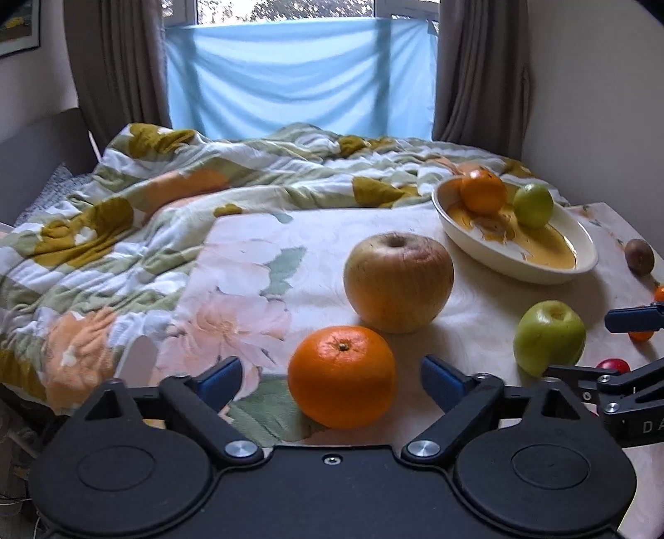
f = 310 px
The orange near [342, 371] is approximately fifty-four millimetres in width.
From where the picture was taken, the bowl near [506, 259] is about two hundred twenty-two millimetres away.
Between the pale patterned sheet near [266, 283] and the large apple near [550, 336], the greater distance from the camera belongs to the pale patterned sheet.
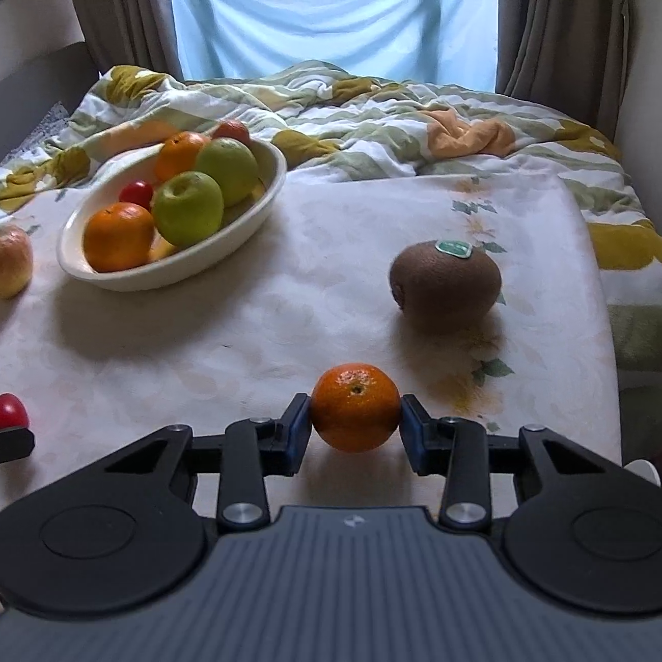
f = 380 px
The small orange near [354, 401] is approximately thirty-one millimetres in width.
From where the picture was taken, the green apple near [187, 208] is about two hundred twenty-two millimetres away.
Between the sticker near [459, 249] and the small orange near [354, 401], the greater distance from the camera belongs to the sticker.
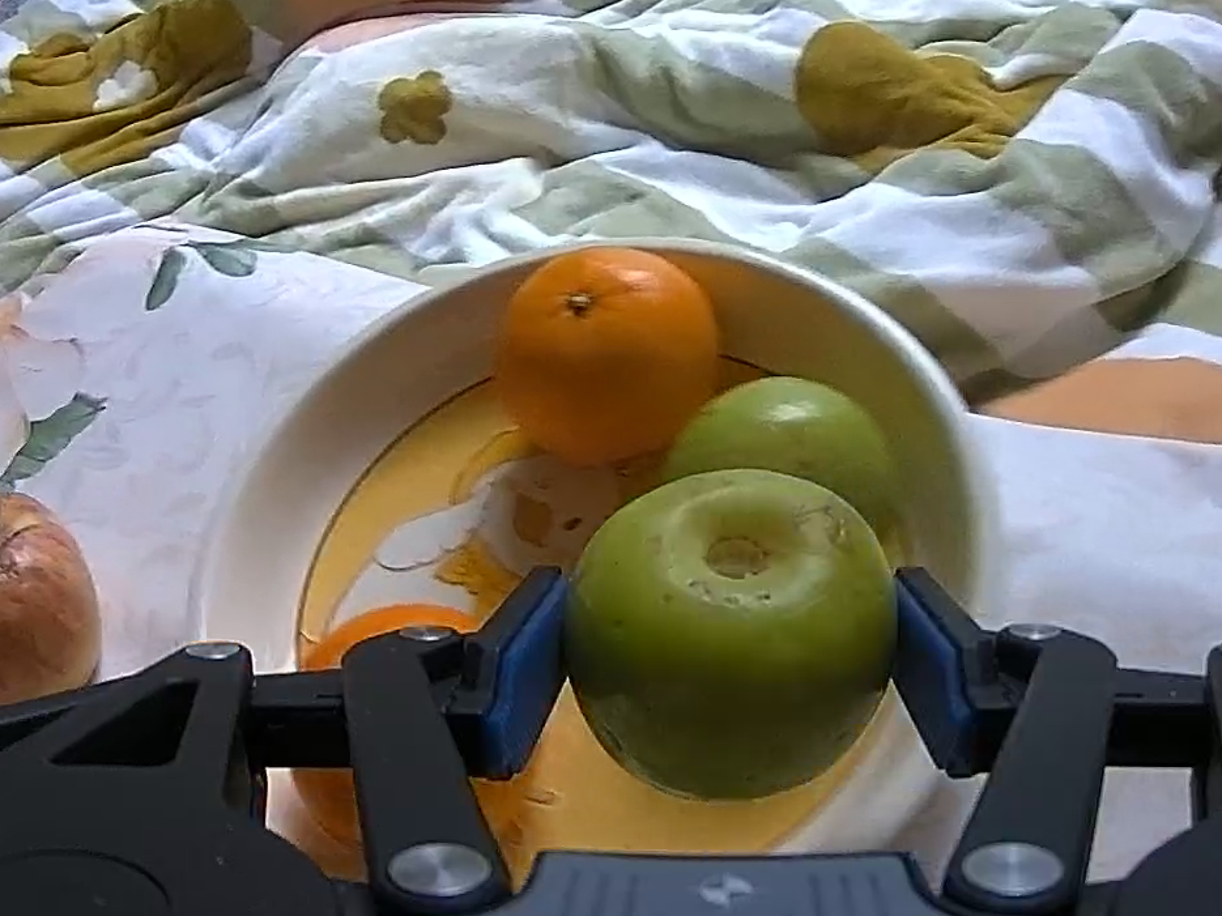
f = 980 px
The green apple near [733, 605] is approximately forty-two millimetres in width.
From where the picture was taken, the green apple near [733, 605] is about one hundred thirteen millimetres away.
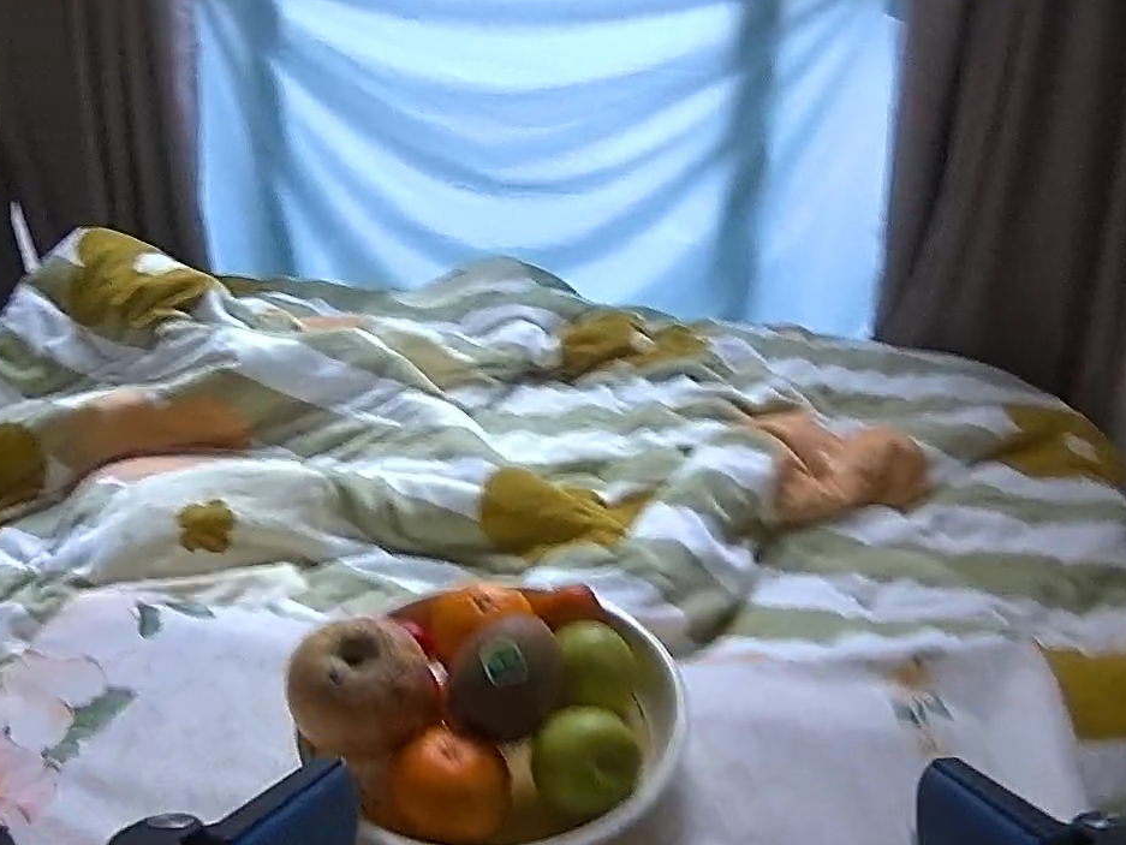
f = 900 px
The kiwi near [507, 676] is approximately sixty-one millimetres in width.
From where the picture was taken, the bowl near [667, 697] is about four hundred fifty-nine millimetres away.
